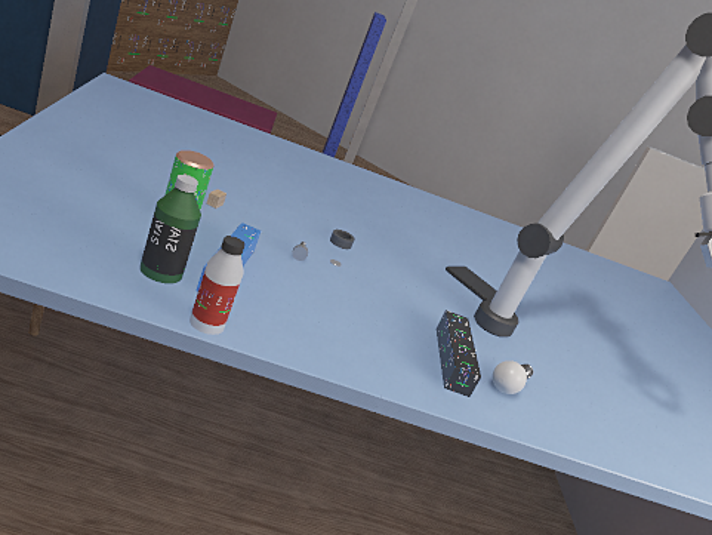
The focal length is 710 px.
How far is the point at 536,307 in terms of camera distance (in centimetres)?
153.8

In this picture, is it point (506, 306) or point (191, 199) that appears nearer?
point (191, 199)

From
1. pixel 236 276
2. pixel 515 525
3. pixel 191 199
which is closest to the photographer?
pixel 236 276

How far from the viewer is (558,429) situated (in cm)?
112.2

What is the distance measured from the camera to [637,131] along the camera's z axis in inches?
45.51

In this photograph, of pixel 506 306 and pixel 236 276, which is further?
pixel 506 306

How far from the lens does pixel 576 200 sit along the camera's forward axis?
1.224m

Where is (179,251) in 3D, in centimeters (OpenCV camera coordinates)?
(-25.9, -2.4, 103.8)

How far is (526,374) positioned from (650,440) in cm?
25.0

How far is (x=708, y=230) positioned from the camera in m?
1.121

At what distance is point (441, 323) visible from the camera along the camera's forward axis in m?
1.240

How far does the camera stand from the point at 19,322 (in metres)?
1.968

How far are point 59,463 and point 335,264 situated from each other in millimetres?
826

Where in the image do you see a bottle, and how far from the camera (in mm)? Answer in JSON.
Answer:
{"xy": [218, 288], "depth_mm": 951}

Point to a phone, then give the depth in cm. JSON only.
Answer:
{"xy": [472, 282], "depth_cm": 150.4}

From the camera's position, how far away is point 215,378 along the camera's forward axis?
2.084m

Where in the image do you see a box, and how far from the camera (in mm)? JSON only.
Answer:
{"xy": [458, 354], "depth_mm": 1119}

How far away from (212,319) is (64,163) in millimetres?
524

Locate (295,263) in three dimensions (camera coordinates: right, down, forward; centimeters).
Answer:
(-11.0, -0.8, 128.4)

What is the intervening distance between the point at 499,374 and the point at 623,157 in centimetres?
40.6
